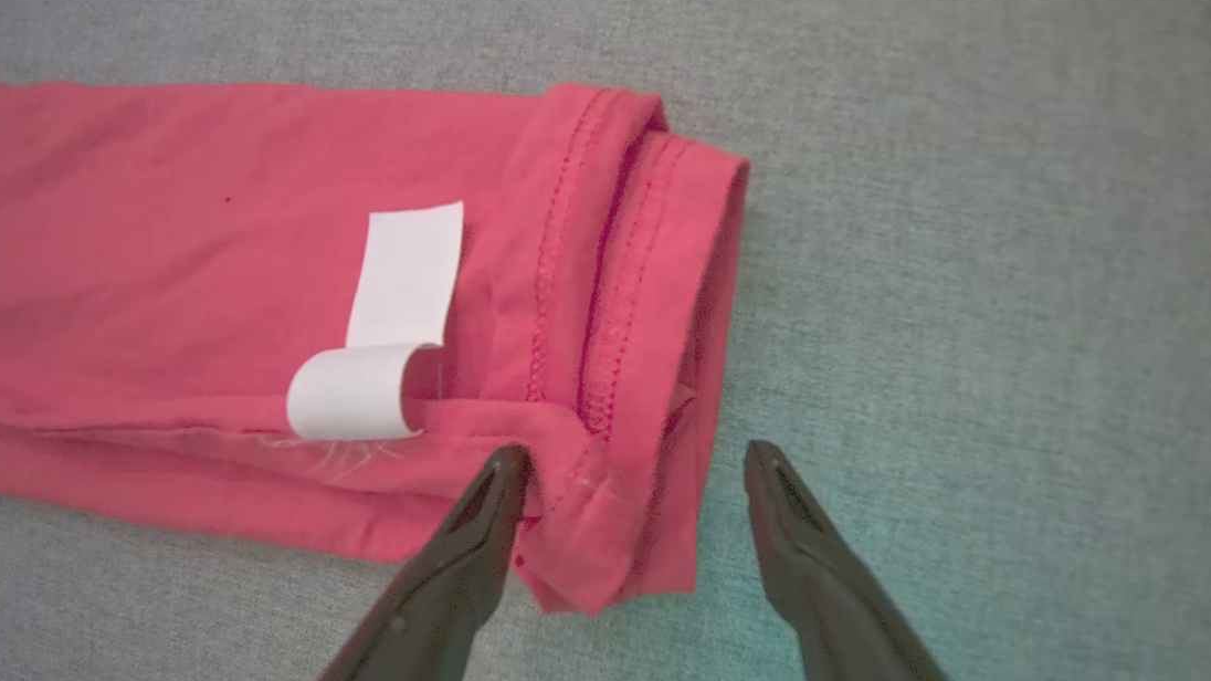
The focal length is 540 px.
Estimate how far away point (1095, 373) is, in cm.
11.6
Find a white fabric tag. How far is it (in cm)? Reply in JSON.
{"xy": [347, 381], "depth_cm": 10.3}
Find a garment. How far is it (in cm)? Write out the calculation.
Pixel: (141, 213)
Edges: (287, 544), (336, 91)
Span in pixels = sqrt((336 - 287)**2 + (544 - 91)**2) = 456 px
True span ~ 11.5 cm
Depth = focal length * true span / span in pixels = 540 * 11.5 / 456 = 13.6 cm
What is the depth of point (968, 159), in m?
0.125
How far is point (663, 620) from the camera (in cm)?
12.6
